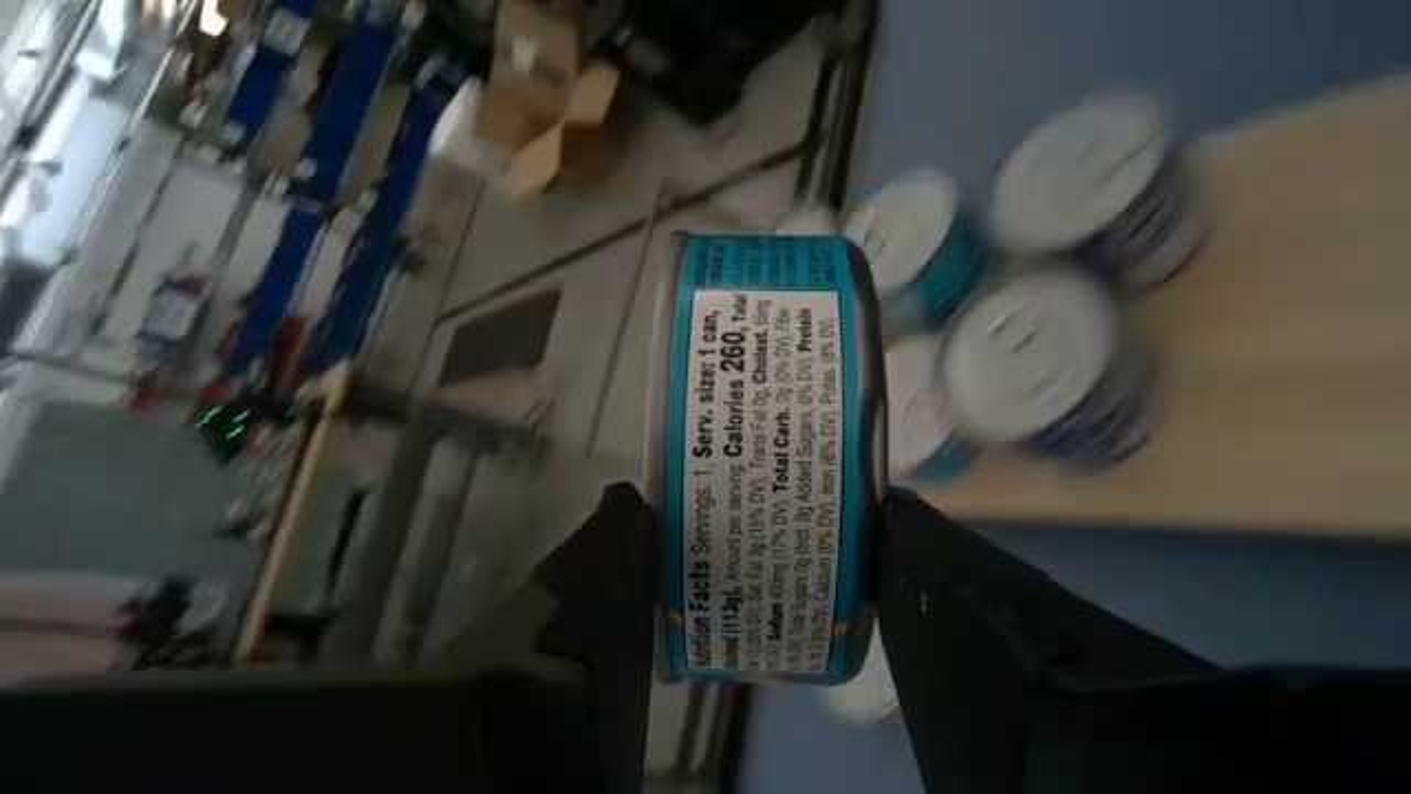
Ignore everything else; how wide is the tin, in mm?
31 mm.
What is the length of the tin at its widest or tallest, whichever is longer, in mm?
69 mm.
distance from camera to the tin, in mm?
96 mm.
